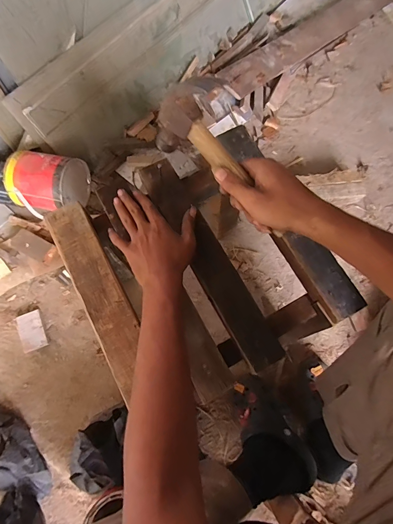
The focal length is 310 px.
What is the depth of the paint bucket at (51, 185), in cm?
84.5
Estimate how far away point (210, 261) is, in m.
0.470
